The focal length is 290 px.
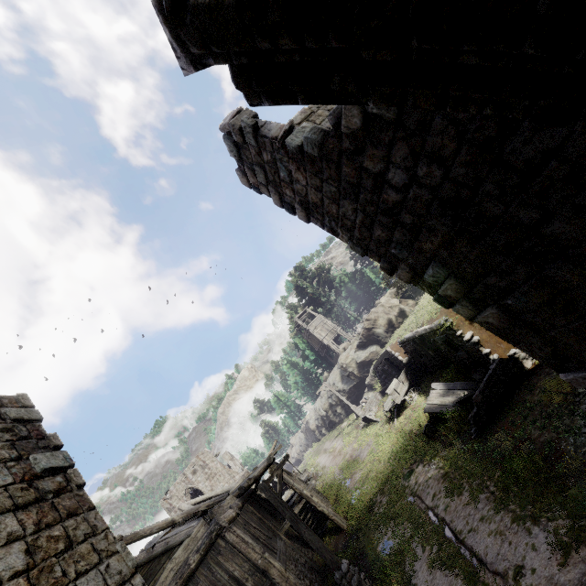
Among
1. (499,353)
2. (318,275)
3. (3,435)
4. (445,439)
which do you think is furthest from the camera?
(318,275)

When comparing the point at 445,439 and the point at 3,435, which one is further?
the point at 445,439

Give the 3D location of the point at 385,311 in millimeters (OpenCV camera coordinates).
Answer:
(9947, 2029, 31672)

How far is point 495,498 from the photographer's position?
750 cm

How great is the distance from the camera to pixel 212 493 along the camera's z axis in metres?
22.2

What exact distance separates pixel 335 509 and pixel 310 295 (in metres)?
35.7

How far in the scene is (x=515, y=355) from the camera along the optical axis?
10.4 metres

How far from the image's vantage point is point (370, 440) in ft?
65.0

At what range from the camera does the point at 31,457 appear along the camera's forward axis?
4906 millimetres

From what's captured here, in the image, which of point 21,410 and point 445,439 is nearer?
point 21,410

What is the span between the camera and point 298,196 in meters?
6.75

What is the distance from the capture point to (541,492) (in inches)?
260

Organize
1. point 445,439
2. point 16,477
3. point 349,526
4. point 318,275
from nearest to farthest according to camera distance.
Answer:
1. point 16,477
2. point 445,439
3. point 349,526
4. point 318,275

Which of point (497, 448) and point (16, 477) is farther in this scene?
point (497, 448)

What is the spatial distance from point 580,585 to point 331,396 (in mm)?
33052

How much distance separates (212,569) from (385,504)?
269 inches

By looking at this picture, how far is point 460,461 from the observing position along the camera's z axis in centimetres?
995

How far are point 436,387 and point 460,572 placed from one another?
24.8 feet

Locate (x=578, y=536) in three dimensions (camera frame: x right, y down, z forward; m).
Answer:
(5.18, 4.41, 5.32)

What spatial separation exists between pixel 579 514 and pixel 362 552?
8.88 metres

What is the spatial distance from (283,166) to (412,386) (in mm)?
18931

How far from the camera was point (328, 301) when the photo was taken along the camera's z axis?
48.7 metres

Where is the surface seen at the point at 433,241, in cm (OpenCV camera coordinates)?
(233, -86, 487)
